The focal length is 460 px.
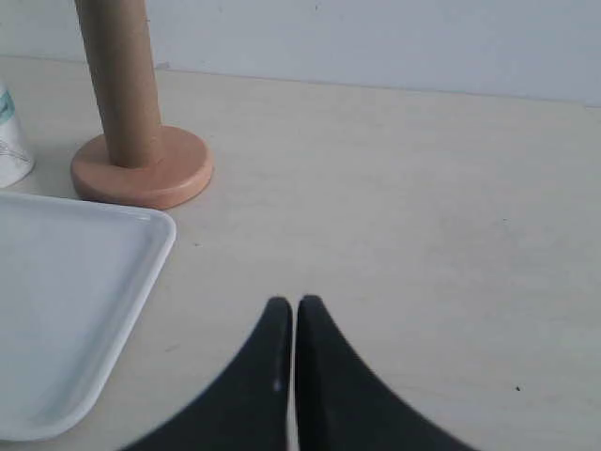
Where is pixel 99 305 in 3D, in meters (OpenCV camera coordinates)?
(-0.138, 0.069, 0.323)

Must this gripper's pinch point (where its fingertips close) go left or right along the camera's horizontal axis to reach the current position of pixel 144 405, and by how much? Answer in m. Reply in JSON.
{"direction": "left", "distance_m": 0.089}

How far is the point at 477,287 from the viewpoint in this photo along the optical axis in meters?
0.36

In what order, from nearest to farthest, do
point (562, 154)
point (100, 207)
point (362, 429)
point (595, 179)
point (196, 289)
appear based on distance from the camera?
point (362, 429) → point (196, 289) → point (100, 207) → point (595, 179) → point (562, 154)

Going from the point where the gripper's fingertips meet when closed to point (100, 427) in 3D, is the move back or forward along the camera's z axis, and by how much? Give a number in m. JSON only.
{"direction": "forward", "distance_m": 0.137}

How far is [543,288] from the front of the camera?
359mm

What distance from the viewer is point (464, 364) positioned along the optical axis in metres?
0.30

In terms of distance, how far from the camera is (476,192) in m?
0.46

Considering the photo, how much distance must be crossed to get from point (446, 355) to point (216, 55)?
1.649 ft

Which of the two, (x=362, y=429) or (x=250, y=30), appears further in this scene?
(x=250, y=30)

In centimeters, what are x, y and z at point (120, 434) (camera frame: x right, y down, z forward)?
(-9.7, 12.4, 25.5)

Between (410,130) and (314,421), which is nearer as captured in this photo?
(314,421)

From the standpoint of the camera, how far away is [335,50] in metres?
0.63

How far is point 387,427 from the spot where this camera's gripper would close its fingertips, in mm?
58

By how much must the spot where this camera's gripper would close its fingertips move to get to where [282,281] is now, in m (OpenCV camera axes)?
(-0.012, 0.025, 0.230)

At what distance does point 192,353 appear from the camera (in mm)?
297

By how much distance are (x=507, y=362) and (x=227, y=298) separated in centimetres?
19.3

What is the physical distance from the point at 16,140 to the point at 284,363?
1.429 feet

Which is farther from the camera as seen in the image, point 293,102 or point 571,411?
point 293,102

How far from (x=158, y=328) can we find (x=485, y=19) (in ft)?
1.74

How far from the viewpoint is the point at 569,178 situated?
48.9 centimetres

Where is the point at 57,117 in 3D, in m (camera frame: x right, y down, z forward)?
(-0.277, -0.101, 0.536)

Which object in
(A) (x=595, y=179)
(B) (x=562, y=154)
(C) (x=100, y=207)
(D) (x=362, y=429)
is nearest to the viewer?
(D) (x=362, y=429)

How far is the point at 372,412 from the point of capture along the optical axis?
0.07m

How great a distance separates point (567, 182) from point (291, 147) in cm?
28.9

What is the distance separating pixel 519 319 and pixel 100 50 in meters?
0.37

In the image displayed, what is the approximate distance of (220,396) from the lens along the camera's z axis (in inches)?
2.86
